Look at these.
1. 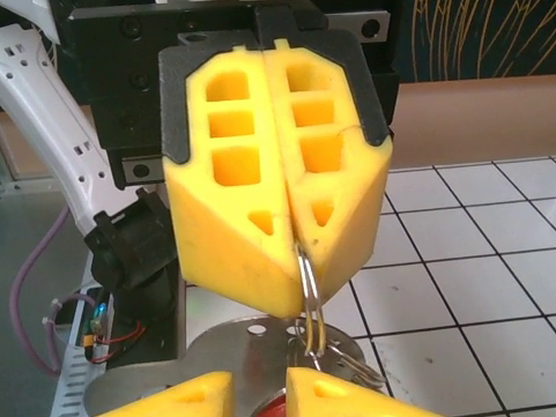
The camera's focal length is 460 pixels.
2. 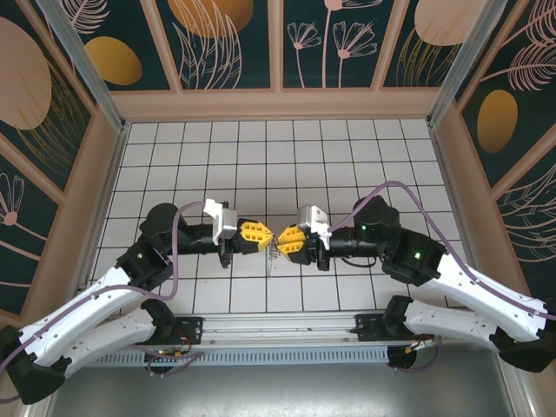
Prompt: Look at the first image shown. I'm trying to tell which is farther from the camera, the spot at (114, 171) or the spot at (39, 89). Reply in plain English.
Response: The spot at (39, 89), I'd say.

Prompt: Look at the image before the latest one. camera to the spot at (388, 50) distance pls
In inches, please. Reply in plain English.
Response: It's 6.2 in away.

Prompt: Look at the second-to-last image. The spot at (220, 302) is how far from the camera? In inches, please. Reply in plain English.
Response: It's roughly 20.8 in from the lens.

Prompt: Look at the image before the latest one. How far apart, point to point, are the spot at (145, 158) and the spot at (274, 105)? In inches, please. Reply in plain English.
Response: They're about 2.8 in apart.

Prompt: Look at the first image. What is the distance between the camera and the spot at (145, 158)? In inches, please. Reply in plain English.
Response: Somewhere near 6.3 in.

